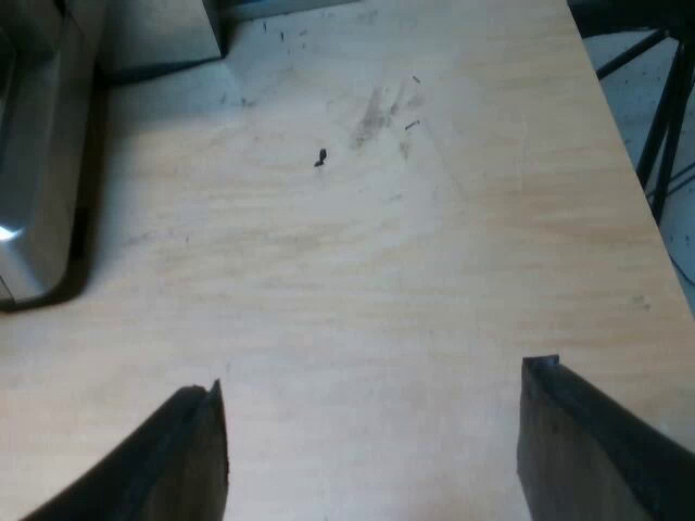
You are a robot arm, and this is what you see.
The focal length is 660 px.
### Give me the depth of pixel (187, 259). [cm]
34.9 cm

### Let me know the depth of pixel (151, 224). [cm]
36.6 cm

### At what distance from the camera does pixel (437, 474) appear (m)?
0.273 m

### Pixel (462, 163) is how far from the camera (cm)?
36.0 cm

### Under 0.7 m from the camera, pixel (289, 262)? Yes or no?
yes

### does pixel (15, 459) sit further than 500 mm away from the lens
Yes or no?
no

